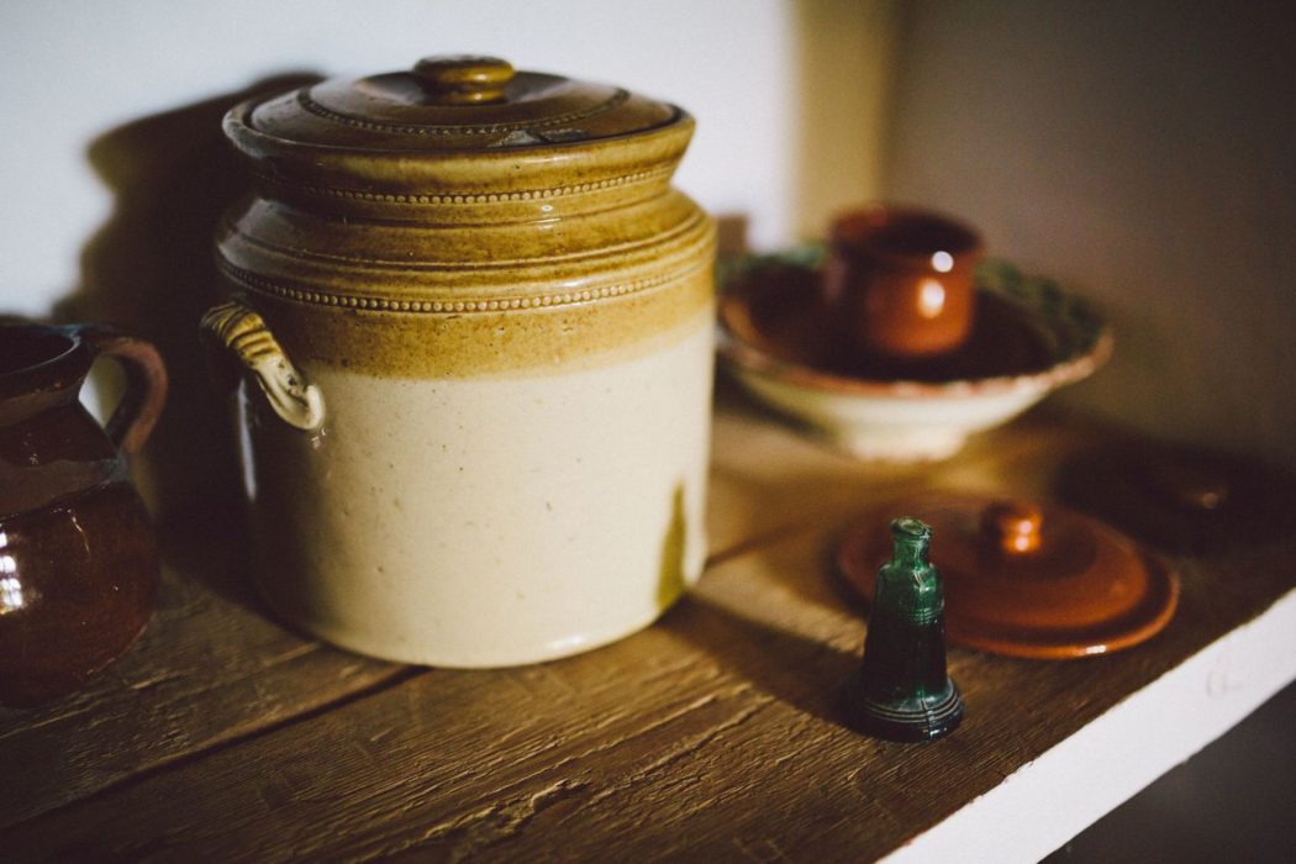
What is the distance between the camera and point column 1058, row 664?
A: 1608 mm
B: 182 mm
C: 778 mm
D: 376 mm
C
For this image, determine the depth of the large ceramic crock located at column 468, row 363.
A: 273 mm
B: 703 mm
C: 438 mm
B
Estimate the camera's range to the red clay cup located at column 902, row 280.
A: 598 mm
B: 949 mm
B
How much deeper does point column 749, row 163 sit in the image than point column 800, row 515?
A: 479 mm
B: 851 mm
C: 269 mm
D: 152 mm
D
